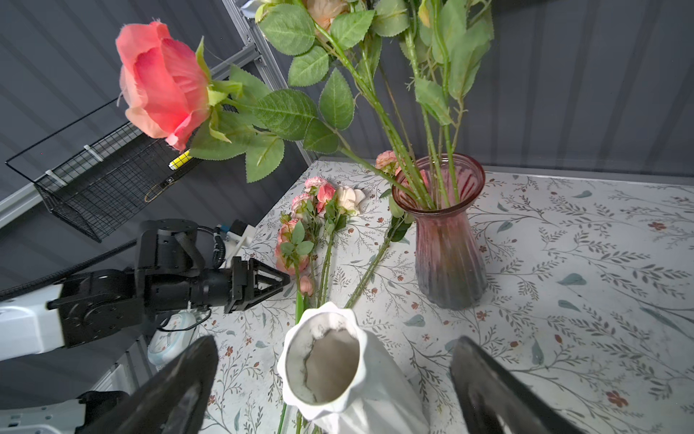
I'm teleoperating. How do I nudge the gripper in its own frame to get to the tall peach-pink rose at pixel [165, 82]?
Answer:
That's 11 centimeters left, 9 centimeters up and 12 centimeters forward.
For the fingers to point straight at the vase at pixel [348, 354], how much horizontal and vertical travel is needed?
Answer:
About 1 centimeter right and 11 centimeters down.
